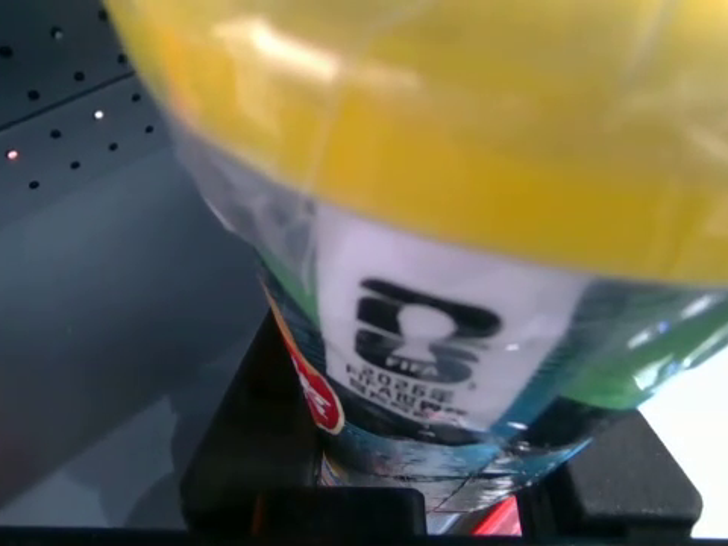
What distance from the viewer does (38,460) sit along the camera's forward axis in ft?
0.727

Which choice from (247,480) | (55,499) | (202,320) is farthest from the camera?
(202,320)

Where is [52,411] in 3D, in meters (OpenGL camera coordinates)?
(-0.147, -0.066, -0.233)

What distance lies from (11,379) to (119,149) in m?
0.149

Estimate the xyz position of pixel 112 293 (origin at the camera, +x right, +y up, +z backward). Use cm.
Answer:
(-13.6, -1.1, -26.8)

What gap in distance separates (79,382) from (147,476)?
0.196ft

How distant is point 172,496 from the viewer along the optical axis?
0.219 m

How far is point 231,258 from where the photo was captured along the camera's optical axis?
288mm

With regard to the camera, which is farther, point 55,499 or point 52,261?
point 52,261

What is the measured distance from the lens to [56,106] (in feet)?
0.890

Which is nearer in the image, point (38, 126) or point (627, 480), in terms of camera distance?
point (627, 480)

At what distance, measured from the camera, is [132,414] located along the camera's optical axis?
23.6cm

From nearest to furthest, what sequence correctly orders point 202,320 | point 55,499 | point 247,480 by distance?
point 247,480 → point 55,499 → point 202,320

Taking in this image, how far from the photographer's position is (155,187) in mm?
311

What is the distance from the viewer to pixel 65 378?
24.2cm

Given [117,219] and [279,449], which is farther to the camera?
[117,219]

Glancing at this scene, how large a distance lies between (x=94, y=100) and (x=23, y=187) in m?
0.064

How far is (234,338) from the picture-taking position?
0.854 ft

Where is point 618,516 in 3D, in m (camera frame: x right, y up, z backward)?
(0.034, -0.033, -0.065)

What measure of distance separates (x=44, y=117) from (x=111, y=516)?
20.9 cm

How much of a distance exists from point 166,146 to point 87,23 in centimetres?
8.8

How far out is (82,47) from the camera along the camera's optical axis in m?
0.262

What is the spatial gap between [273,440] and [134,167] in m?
0.293
